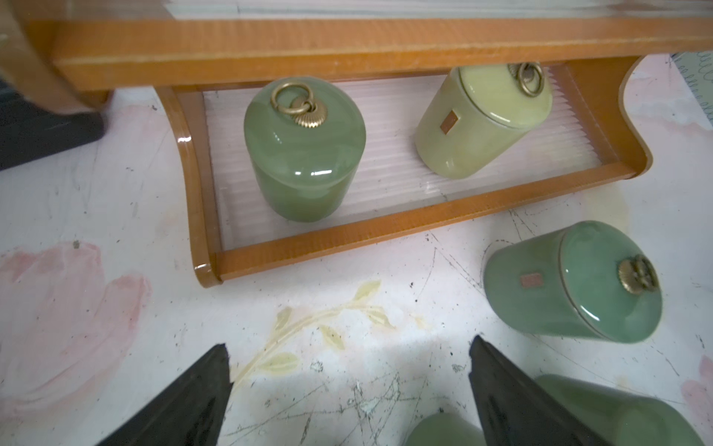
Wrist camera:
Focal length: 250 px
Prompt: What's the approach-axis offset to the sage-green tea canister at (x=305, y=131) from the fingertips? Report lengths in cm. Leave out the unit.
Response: 8.6

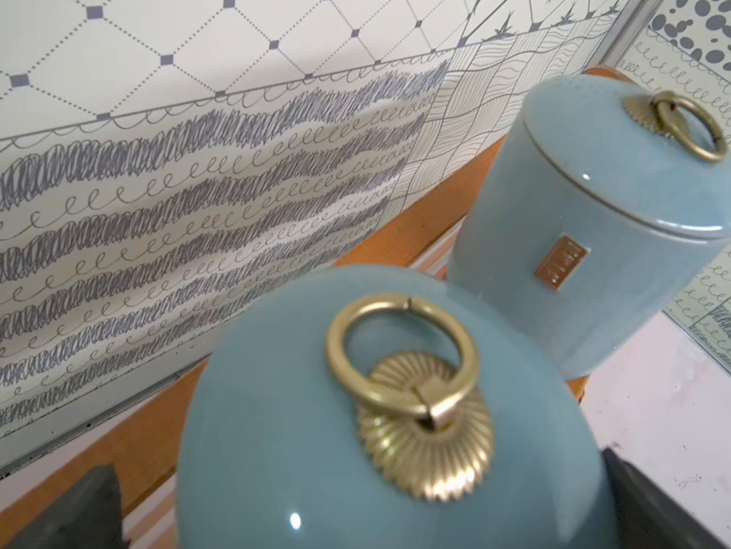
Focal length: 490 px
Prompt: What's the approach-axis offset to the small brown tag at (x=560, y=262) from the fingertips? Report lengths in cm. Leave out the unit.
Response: 7.2

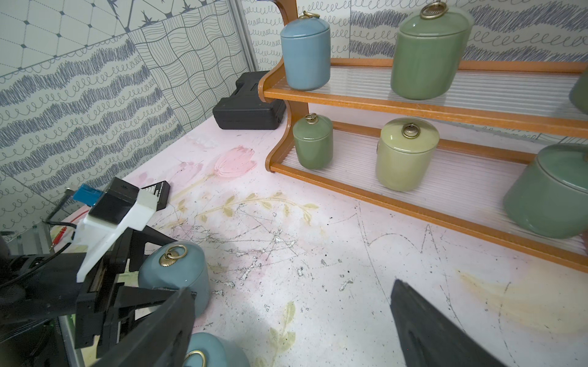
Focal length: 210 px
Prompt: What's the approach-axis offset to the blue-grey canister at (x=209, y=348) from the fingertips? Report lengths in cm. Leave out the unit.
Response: 4.6

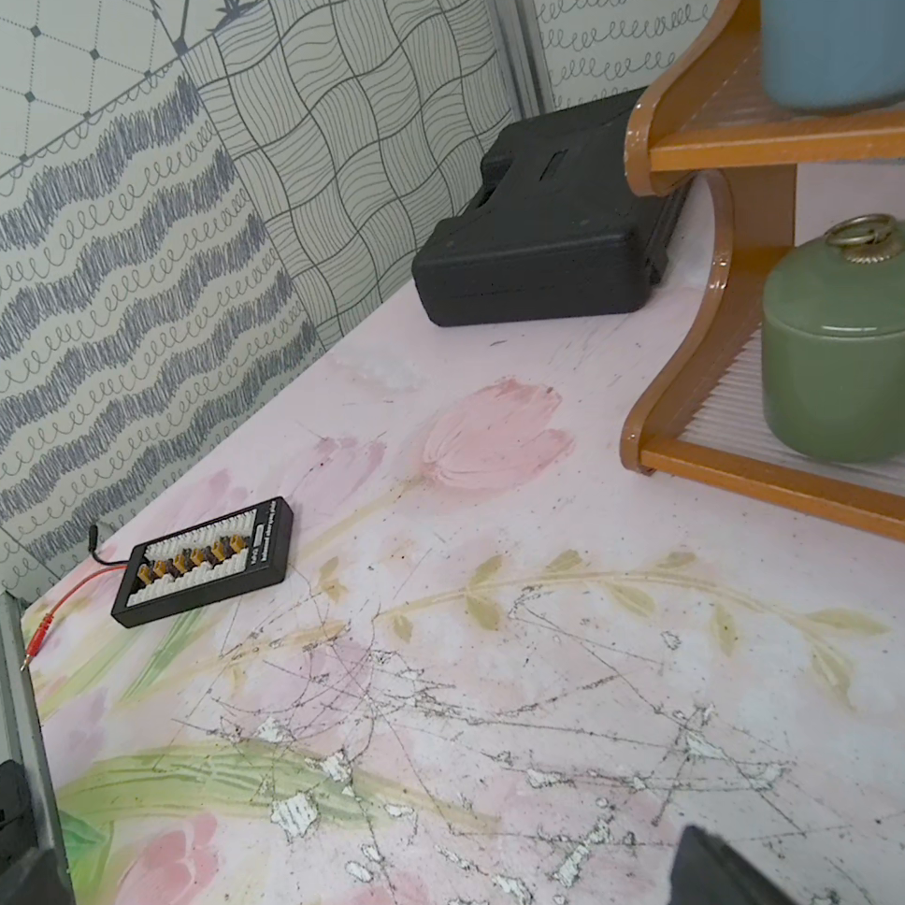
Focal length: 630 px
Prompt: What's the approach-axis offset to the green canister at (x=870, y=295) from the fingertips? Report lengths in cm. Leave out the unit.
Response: 20.3

